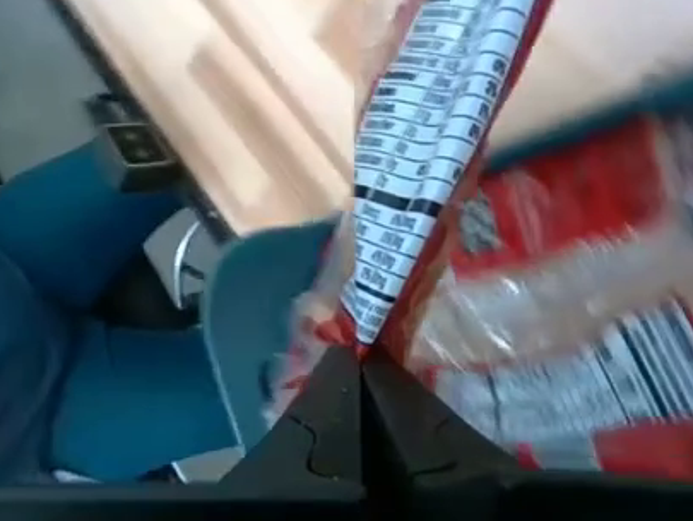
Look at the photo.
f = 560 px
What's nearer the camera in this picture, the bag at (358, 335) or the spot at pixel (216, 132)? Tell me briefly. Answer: The bag at (358, 335).
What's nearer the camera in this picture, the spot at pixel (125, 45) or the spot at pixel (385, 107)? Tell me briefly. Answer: The spot at pixel (385, 107).
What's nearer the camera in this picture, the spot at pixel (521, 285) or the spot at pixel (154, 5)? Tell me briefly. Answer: The spot at pixel (521, 285).
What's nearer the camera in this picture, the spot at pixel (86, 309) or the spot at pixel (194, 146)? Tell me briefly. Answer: The spot at pixel (194, 146).
